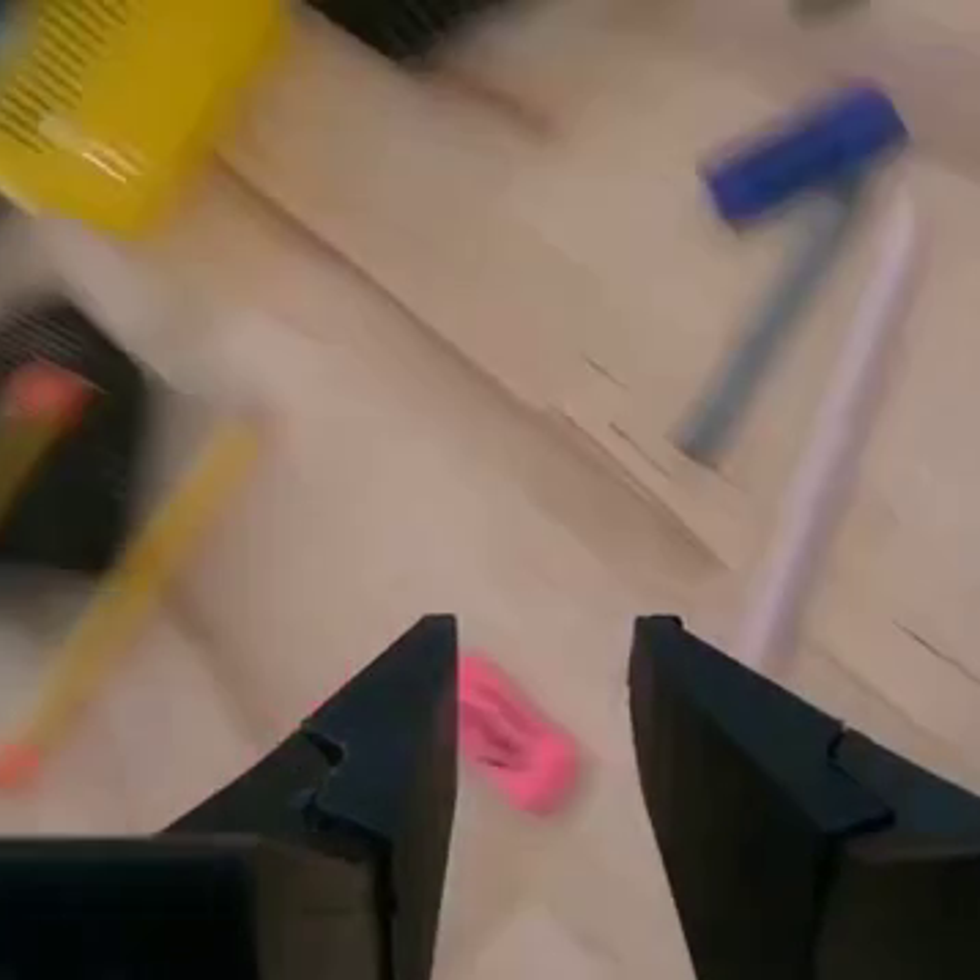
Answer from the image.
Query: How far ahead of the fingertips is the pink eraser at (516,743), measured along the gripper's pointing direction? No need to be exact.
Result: About 95 millimeters.
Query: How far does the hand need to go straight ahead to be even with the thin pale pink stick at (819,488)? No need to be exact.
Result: About 105 millimeters.
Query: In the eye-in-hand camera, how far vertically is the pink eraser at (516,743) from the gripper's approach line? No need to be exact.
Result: Down 82 millimeters.
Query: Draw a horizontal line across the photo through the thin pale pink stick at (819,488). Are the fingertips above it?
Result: No.
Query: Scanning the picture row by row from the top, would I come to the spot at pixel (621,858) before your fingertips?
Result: No.
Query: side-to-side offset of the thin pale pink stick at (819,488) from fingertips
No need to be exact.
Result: Right 73 millimeters.
